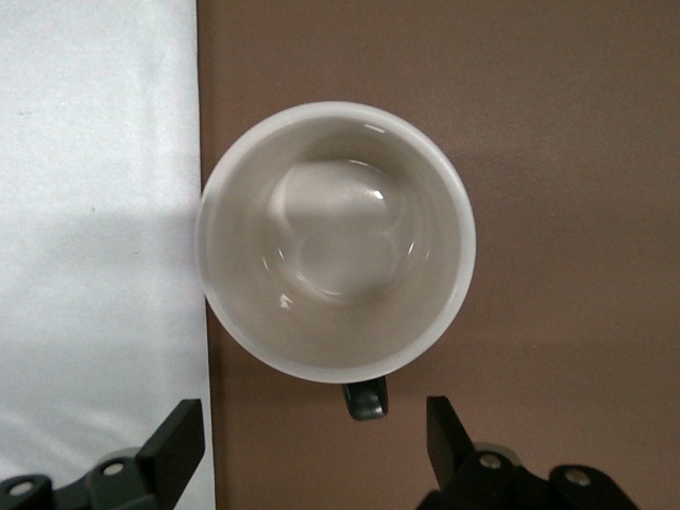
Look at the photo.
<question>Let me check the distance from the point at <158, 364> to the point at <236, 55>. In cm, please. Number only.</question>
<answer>17.9</answer>
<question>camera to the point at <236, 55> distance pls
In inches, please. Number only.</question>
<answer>8.3</answer>
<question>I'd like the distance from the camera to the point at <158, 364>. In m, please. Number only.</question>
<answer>0.241</answer>
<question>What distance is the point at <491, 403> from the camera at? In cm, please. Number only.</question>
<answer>23.5</answer>
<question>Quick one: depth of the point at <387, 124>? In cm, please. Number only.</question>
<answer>16.5</answer>
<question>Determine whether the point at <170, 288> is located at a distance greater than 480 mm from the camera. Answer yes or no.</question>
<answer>no</answer>
